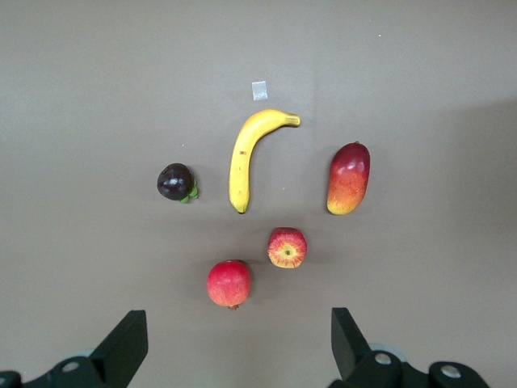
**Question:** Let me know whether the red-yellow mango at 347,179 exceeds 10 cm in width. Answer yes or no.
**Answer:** no

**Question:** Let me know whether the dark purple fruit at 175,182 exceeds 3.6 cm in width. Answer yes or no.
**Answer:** yes

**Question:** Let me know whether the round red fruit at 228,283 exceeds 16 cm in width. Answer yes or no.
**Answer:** no

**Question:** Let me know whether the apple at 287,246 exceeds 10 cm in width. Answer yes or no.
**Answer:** no

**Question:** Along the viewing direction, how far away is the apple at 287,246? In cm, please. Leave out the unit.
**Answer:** 51.3

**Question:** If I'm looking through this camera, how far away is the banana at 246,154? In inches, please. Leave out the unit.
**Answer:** 20.2

